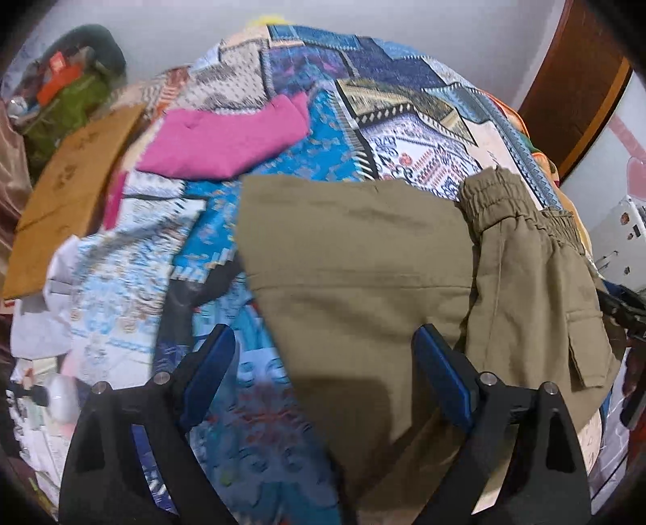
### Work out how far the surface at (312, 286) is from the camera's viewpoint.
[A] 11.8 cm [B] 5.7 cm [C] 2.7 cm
A

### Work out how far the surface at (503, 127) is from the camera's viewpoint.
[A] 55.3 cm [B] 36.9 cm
B

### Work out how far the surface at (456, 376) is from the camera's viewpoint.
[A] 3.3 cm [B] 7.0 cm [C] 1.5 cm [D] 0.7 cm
B

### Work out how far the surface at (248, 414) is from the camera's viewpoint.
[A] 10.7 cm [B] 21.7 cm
A

